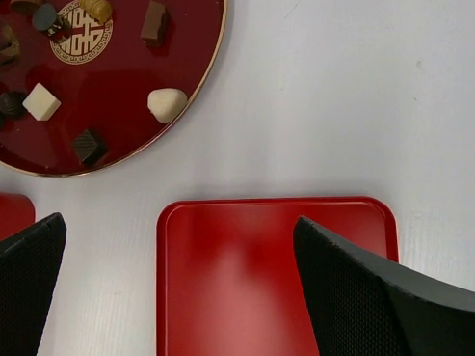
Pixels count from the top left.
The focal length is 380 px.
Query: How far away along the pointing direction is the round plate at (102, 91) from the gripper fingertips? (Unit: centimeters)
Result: 21.2 centimeters.
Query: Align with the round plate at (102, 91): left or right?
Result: Left.
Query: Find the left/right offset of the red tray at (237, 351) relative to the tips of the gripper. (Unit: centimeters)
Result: Right by 4.5 centimeters.
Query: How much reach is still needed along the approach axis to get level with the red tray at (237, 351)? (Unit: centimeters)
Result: 0.6 centimeters.
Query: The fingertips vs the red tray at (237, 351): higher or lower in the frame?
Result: Higher.
